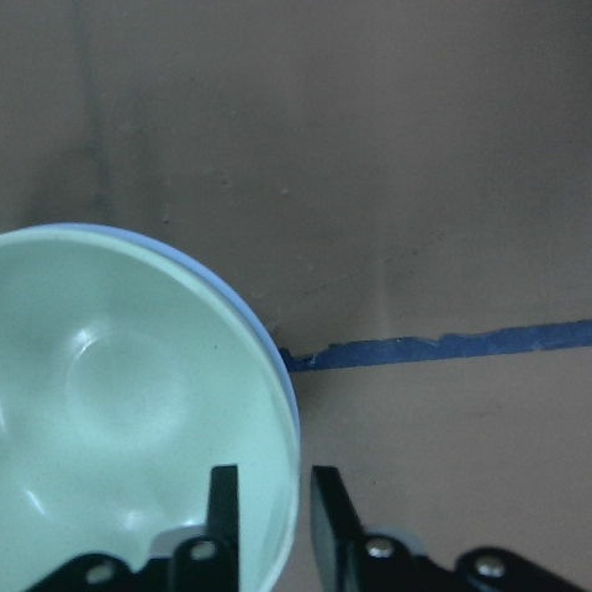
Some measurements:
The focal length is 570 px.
Query: tool tip to the bowl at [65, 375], in tool frame
Result: Left: 7.5 cm, up: 2.3 cm and forward: 5.8 cm
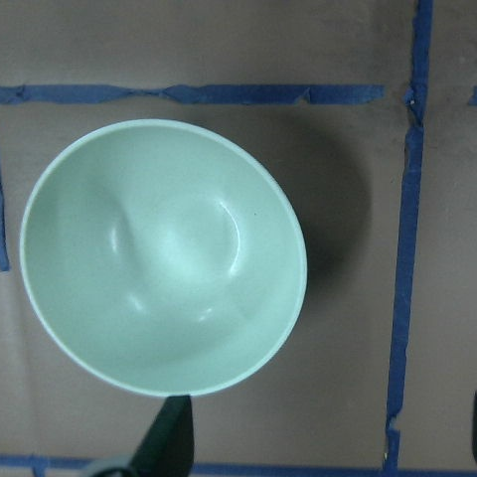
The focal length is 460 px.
Query: tool tip to the bowl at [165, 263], in tool frame
Result: Left: 8.8 cm, up: 3.4 cm and forward: 10.8 cm
